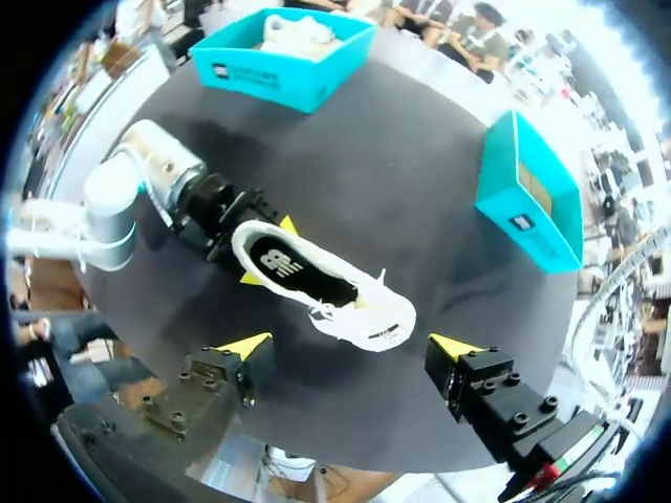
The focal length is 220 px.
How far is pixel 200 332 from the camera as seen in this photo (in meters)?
0.308

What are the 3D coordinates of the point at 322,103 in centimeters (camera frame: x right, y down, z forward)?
(-6.3, -34.6, 40.3)

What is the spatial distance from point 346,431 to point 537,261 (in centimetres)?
63.6

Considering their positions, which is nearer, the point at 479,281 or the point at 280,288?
the point at 280,288

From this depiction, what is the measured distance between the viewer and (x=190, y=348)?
0.298m

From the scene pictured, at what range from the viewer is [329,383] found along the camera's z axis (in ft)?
1.109

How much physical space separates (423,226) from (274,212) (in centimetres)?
27.0

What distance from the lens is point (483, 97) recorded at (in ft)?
1.711

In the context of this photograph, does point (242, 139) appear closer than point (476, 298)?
Yes

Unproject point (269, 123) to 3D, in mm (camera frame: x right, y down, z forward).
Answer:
(-169, -282, 378)

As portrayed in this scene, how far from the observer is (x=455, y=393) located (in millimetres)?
73

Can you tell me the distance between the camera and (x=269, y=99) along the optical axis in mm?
377

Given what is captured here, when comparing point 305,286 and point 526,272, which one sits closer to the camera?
point 305,286

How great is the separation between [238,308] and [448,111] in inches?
27.16

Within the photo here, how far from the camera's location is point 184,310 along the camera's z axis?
0.306 metres

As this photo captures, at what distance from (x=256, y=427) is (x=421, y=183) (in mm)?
587

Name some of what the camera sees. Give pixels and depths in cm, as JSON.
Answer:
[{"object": "dark insole", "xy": [288, 262], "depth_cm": 31.5}]

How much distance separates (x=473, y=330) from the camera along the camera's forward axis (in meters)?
0.400
